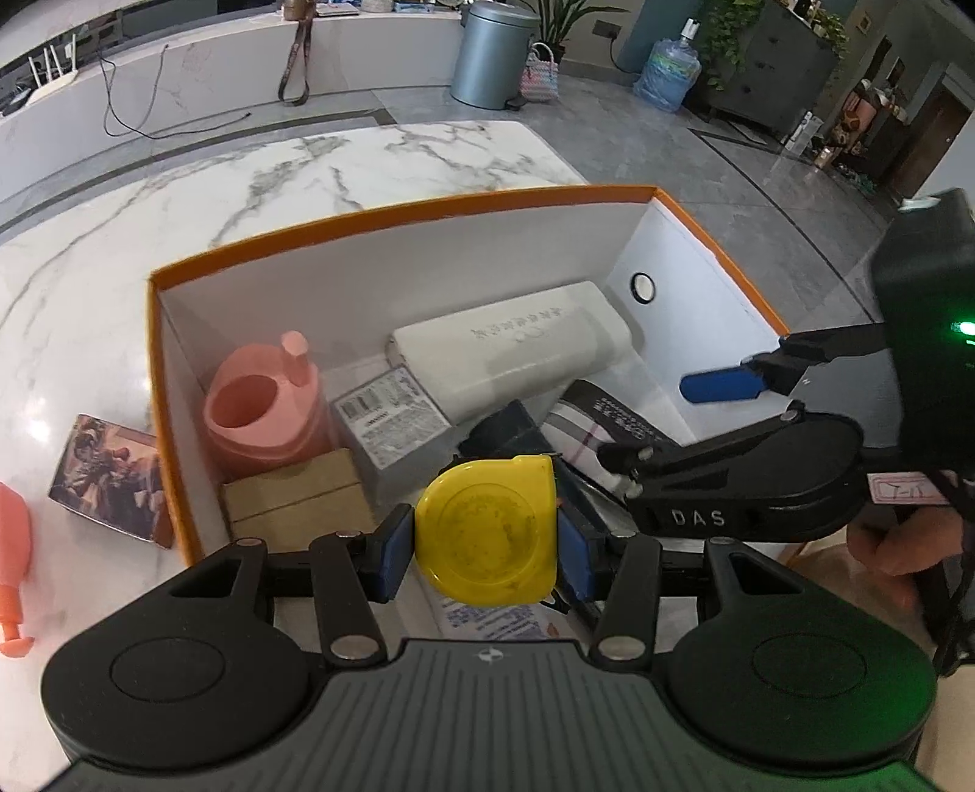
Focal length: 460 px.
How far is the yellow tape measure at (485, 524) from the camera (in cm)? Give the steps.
Real size ≈ 4.9 cm
Endpoints: (485, 460), (485, 606)
Size in the image = 606 − 460 = 146 px
Distance from the camera = focal length × real size / size in the image = 460 × 4.9 / 146 = 15.4 cm
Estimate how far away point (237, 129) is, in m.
1.080
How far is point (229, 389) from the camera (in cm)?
17.5
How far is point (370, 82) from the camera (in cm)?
130.9
